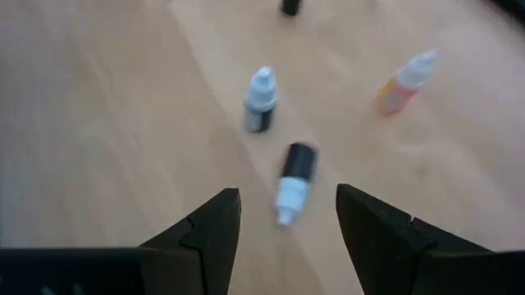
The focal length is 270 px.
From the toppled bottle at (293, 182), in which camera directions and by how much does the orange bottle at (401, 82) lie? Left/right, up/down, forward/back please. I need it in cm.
Right by 7.4 cm, up by 6.3 cm, forward by 2.5 cm
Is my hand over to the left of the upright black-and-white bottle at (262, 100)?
No
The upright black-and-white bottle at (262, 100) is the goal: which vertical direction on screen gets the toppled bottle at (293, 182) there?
Up
